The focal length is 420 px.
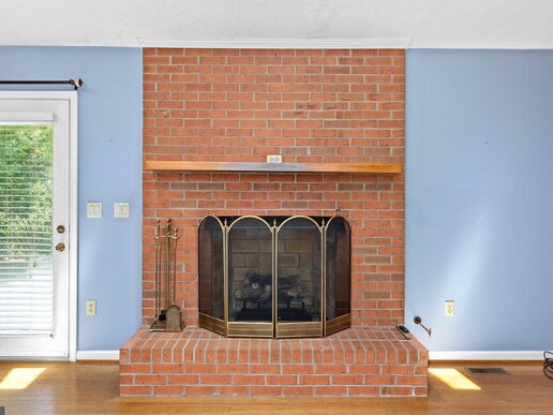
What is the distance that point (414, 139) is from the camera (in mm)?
2988

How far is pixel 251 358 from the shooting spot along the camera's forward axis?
2485 millimetres

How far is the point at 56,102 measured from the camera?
2.94 m

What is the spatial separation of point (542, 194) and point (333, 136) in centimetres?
157

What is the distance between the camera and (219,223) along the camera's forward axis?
9.12ft

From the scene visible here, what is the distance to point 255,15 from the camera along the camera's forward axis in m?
2.57

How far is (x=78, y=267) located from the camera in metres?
2.96

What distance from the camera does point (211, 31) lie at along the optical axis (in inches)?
109

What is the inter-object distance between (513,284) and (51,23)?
142 inches

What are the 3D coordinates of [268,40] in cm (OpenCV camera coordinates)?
(-6, -115, 286)

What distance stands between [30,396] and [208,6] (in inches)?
98.9

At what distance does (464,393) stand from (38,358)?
9.28 ft

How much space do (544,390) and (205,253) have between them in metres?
2.28

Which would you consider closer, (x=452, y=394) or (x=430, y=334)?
(x=452, y=394)

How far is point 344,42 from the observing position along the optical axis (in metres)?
2.90

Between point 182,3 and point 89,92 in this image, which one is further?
point 89,92

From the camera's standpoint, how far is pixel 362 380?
97.6 inches

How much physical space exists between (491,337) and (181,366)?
2163 millimetres

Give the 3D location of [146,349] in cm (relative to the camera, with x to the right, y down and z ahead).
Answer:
(-77, 83, 248)

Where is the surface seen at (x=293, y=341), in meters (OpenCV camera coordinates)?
(0.10, 0.84, 2.65)
